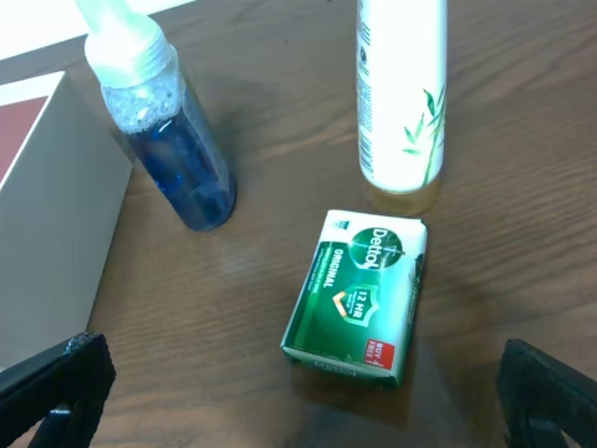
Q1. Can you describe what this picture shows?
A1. A green and white Dettol package sits between dark gripper fingers, with a bottle of blue liquid, a white cylindrical container with a green leaf design and part of a pale box nearby.

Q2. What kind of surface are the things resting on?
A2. They are resting on a brown surface with a wood grain.

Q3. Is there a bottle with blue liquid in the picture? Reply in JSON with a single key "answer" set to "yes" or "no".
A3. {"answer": "yes"}

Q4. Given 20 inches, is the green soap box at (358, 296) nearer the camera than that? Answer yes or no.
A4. yes

